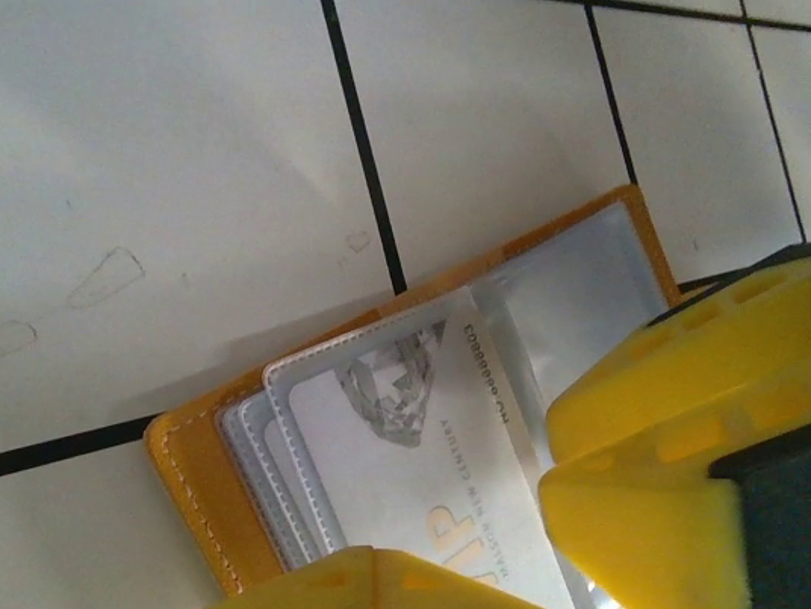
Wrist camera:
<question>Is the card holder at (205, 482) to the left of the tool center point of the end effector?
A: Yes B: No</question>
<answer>A: Yes</answer>
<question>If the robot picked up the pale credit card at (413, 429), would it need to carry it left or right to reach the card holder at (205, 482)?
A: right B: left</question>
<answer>B: left</answer>
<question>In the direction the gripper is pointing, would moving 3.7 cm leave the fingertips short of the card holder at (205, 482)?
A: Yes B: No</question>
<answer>B: No</answer>
